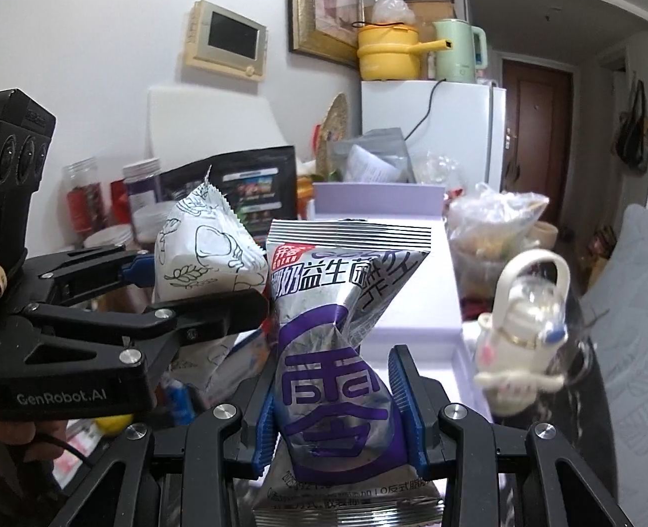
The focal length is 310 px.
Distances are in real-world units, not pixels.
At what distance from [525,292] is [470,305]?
9.96 inches

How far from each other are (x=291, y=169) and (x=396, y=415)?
0.436m

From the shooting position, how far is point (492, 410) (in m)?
0.292

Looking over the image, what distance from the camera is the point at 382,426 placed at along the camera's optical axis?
76mm

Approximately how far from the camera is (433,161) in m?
0.733

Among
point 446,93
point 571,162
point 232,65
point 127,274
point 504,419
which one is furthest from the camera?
point 571,162

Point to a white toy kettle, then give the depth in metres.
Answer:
(525, 324), 0.246 metres

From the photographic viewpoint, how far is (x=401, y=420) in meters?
0.081

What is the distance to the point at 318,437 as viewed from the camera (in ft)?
0.247

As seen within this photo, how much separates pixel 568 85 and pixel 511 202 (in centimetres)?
368.1

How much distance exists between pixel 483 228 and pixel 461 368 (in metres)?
0.232

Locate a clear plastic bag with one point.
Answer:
(490, 224)

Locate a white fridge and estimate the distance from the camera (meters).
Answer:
(432, 129), 0.923 meters

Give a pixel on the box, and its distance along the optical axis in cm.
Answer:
[427, 324], 37.9 cm

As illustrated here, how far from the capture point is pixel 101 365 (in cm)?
6.7

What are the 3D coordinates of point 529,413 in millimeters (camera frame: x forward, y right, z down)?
(291, 256, 189)

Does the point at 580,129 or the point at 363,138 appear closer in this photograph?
the point at 363,138

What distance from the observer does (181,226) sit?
0.116 metres

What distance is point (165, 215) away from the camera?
300 mm

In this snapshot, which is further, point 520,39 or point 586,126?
point 586,126

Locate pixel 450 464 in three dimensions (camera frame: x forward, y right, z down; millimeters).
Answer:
(60, 31, 50)
